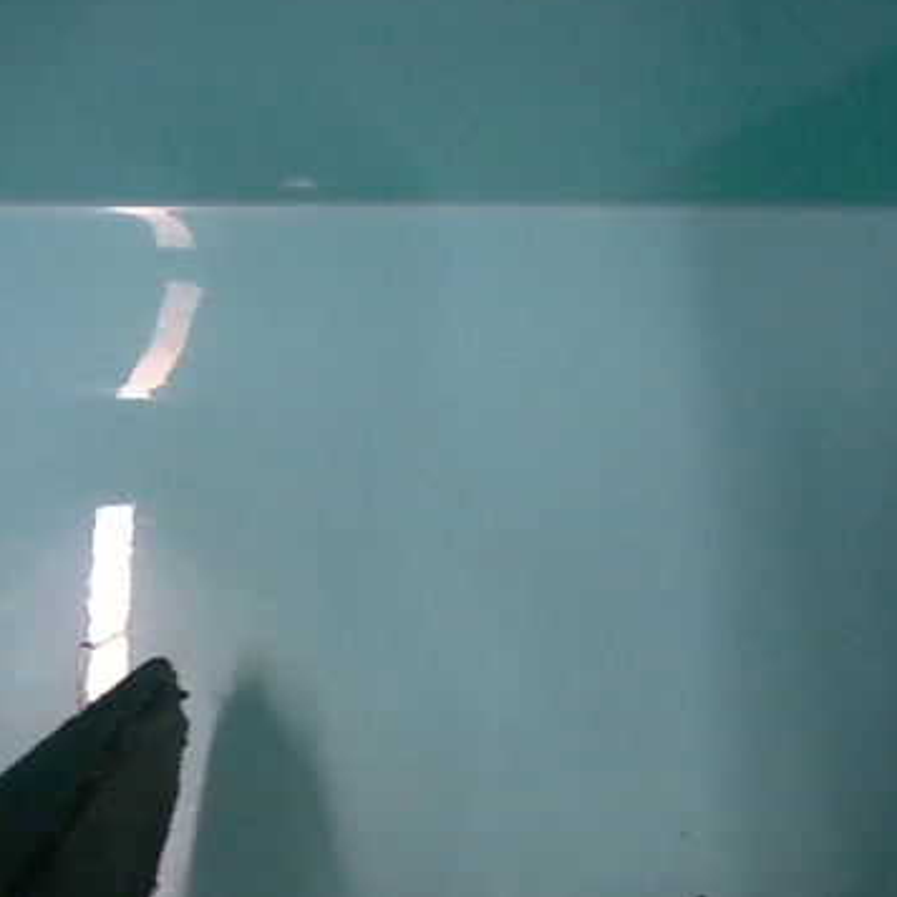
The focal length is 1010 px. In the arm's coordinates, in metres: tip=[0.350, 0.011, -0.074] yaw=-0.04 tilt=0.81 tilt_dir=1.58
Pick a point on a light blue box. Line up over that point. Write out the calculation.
Light blue box: pixel (479, 477)
Going straight down, the gripper lands at: (582, 701)
Error right in the image: about -0.012 m
Error up in the image: about 0.026 m
Image right, in the arm's axes = (cos(yaw), sin(yaw)) = (cos(-0.04), sin(-0.04)) = (0.999, -0.040)
Image up, in the arm's axes = (-sin(yaw), cos(yaw)) = (0.040, 0.999)
Move = error right * image right + error up * image up = -0.012 * (0.999, -0.040) + 0.026 * (0.040, 0.999) = (-0.011, 0.026) m
New position = tip + move = (0.350, 0.011) + (-0.011, 0.026) = (0.339, 0.037) m
Length of the move = sqrt((-0.011)^2 + 0.026^2) = 0.028 m
Lined up before moving (within 0.02 m)? 0.028 >= 0.02, so no
